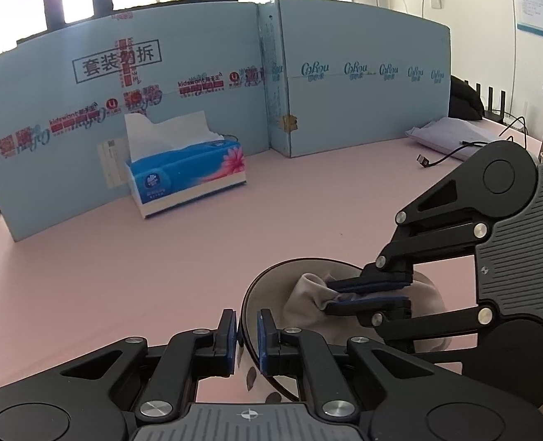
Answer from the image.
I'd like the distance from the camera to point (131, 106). It's about 15.7 inches away.
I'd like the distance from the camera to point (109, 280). It's about 11.0 inches away.
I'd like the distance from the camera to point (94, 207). It's about 16.6 inches away.
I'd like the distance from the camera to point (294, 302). It's about 7.4 inches away.
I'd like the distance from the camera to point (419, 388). It's about 2.5 inches away.
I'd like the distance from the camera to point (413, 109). It's about 23.5 inches away.
